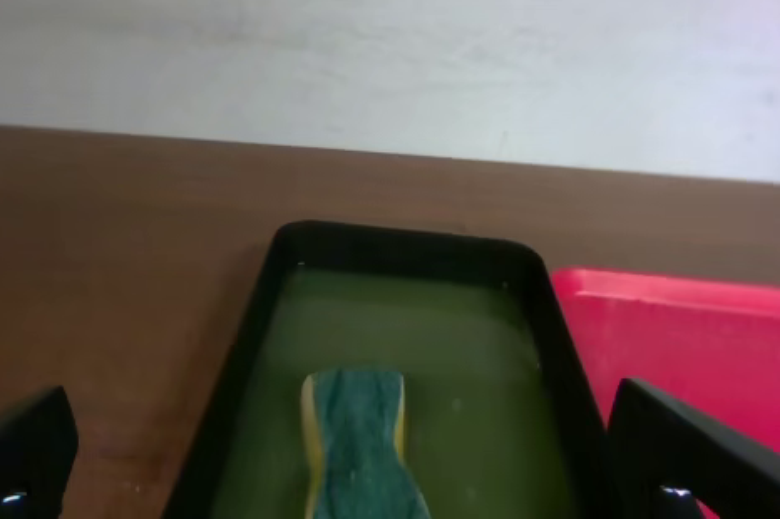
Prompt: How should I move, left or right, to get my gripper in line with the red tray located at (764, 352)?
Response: My answer: right.

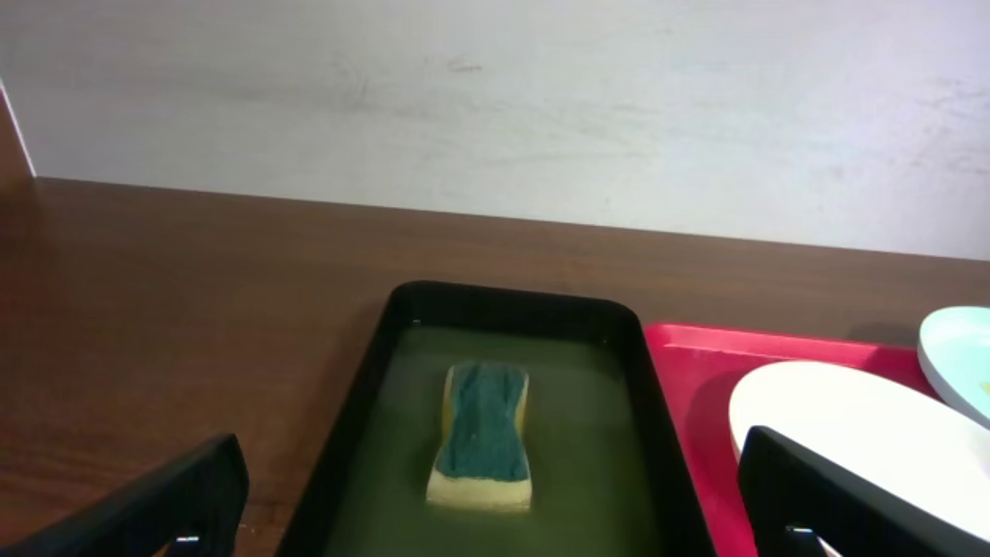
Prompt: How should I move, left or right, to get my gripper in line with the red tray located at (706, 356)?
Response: My answer: right.

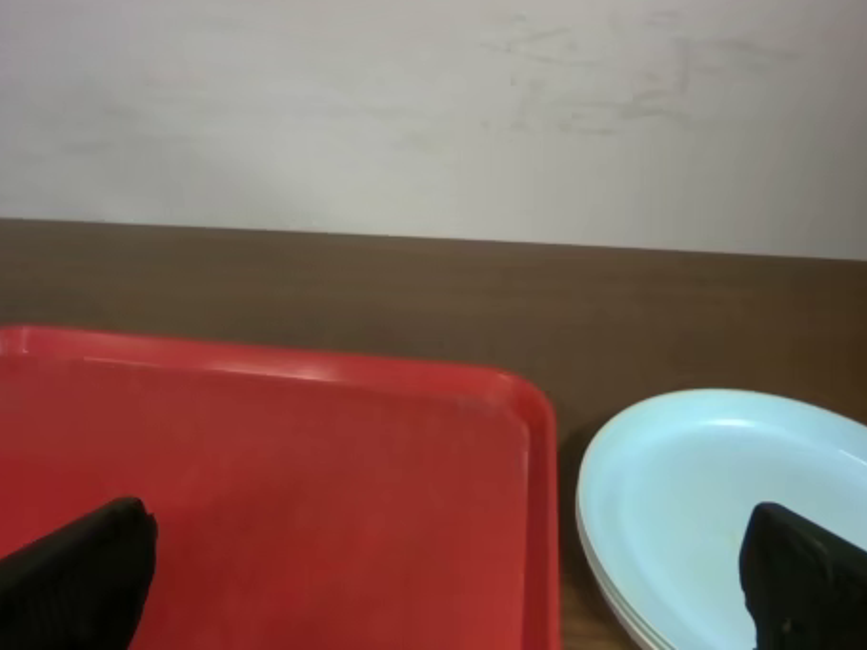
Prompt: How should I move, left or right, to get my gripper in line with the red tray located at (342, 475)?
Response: My answer: left.

